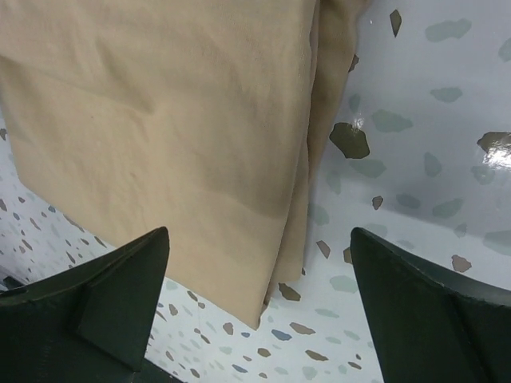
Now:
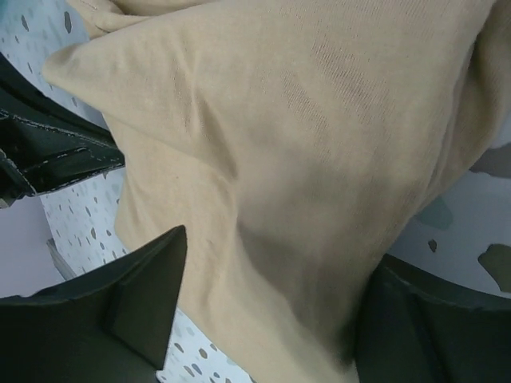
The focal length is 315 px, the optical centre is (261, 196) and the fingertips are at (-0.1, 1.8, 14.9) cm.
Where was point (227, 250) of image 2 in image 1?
[149, 181]
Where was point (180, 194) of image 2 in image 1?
[98, 132]
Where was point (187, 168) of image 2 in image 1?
[101, 108]
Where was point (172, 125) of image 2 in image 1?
[81, 69]
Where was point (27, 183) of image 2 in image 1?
out of view
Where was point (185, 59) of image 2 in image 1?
[82, 6]
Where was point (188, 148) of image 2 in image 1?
[99, 89]
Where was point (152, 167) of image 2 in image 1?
[64, 111]
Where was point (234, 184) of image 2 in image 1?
[150, 119]
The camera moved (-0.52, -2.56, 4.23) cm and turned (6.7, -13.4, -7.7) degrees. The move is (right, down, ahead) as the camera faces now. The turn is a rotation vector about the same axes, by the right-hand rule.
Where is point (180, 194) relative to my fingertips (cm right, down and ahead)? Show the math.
Same point in image 1: (98, 132)
Lens distortion: small
Without the rotation = (98, 132) rotated by (-6.7, 13.4, 7.7) degrees = (191, 159)
Disparity in y = 159 - 194 = -35 px
Pixels from centre = 159 - 196 = -37 px
Depth = (focal length · move down - pixels from centre · move ahead) / disparity = (315 · (-2.56) - (-37) · 4.23) / (-35) = (-806.4 - (-156.51)) / (-35) = -649.89 / (-35) = 18.6 cm
Right of the camera = (x - centre x) · depth / focal length = (180 - 261) · 18.6 / 315 = -4.8 cm
Down from the camera = (y - centre y) · depth / focal length = (194 - 196) · 18.6 / 315 = -0.1 cm
From the fingertips = (right, down, depth) - fingertips = (-4.8, -0.1, 18.6) - (-0.1, 1.8, 14.9) = (-4.7, -1.9, 3.7) cm
Is that point where the fingertips would close? no
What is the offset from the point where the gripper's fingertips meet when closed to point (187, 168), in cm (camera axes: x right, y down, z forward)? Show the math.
Same point in image 1: (101, 108)
Lens distortion: small
Without the rotation = (101, 108) rotated by (-6.7, 13.4, 7.7) degrees = (197, 138)
Disparity in y = 138 - 168 = -30 px
Pixels from centre = 138 - 196 = -58 px
Depth = (focal length · move down - pixels from centre · move ahead) / disparity = (315 · (-2.56) - (-58) · 4.23) / (-30) = (-806.4 - (-245.34)) / (-30) = -561.06 / (-30) = 18.7 cm
Right of the camera = (x - centre x) · depth / focal length = (187 - 261) · 18.7 / 315 = -4.4 cm
Down from the camera = (y - centre y) · depth / focal length = (168 - 196) · 18.7 / 315 = -1.7 cm
From the fingertips = (right, down, depth) - fingertips = (-4.4, -1.7, 18.7) - (-0.1, 1.8, 14.9) = (-4.3, -3.5, 3.8) cm
Is that point where the fingertips would close? no
